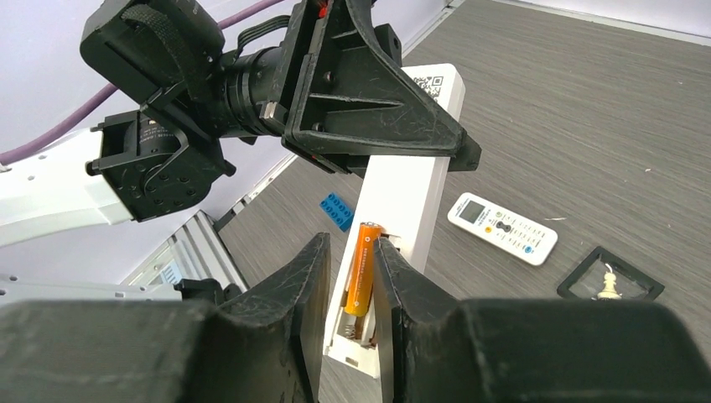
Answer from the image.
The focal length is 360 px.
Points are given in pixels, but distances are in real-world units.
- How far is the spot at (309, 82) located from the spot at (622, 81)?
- Around 531 mm.
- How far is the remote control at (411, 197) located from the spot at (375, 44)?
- Around 80 mm.
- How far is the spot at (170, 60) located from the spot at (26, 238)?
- Around 173 mm.
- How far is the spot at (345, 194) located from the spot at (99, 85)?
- Around 399 mm.
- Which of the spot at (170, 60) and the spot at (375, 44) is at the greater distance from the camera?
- the spot at (170, 60)
